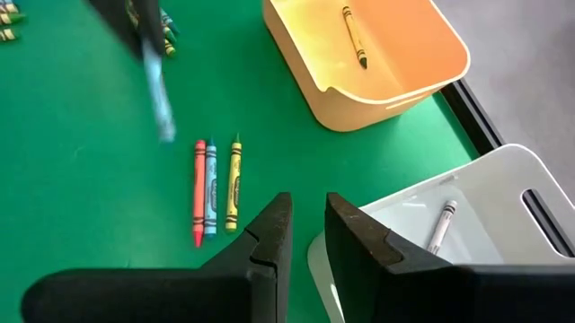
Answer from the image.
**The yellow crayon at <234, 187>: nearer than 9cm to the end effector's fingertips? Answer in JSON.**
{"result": false}

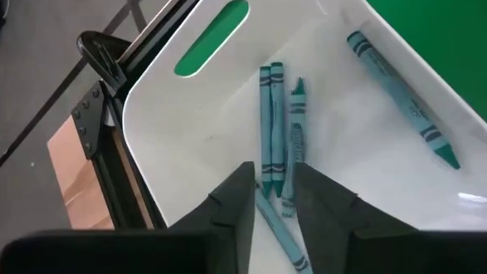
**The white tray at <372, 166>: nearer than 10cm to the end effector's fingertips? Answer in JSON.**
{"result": true}

